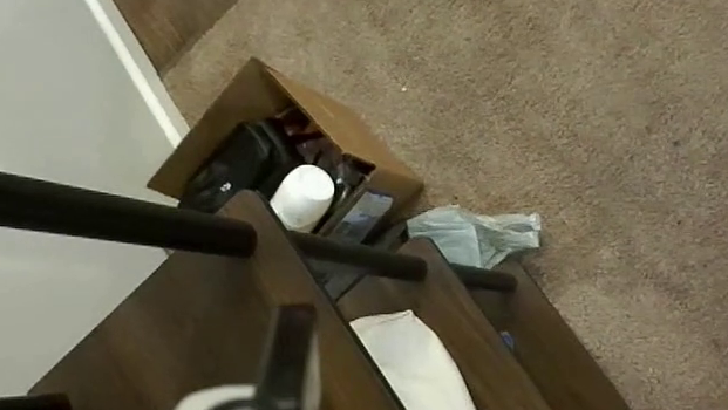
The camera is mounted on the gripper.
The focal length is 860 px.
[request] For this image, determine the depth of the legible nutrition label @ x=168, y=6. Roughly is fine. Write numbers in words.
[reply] no legible nutrition label in this image
[request] Pick the nearer of point x=58, y=113 and point x=107, y=337.
[reply] point x=107, y=337
[request] is there a cardboard box here
[reply] yep
[request] i need the depth for point x=201, y=377
Roughly is fine. Write numbers in words.
[reply] sixty-eight centimetres
